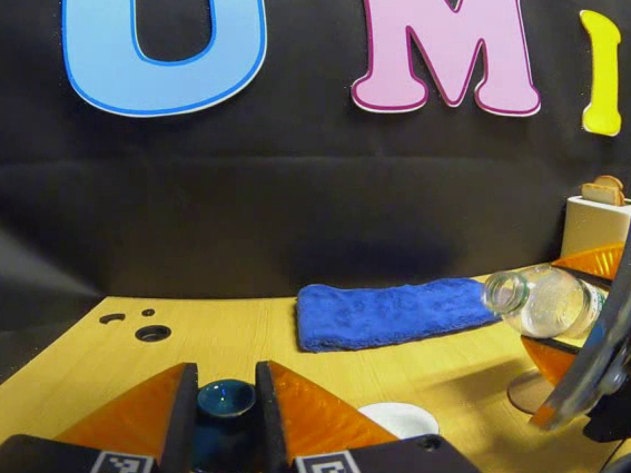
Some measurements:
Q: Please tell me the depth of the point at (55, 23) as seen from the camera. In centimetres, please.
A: Maybe 30.3 cm.
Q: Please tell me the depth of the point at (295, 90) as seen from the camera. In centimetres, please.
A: Maybe 42.7 cm.
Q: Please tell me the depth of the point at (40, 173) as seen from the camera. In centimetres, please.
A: Maybe 40.4 cm.
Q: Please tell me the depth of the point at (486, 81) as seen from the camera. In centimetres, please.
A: Maybe 45.7 cm.
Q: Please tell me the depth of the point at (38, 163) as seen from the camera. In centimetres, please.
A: Maybe 39.5 cm.
